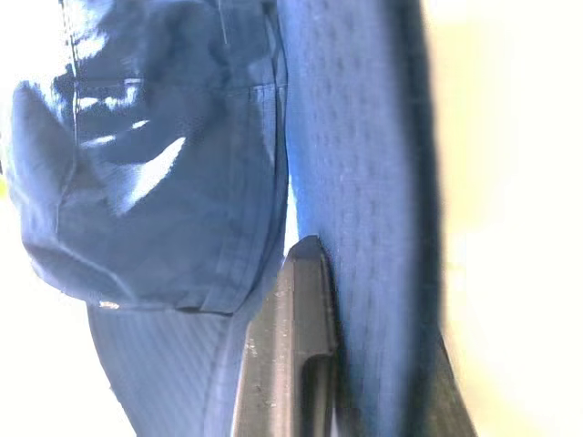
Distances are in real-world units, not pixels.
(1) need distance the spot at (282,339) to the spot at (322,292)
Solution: 1.1 cm
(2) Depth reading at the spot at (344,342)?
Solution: 6.5 cm
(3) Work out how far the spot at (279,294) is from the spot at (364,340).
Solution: 1.7 cm
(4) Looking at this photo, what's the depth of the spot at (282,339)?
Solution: 6.1 cm
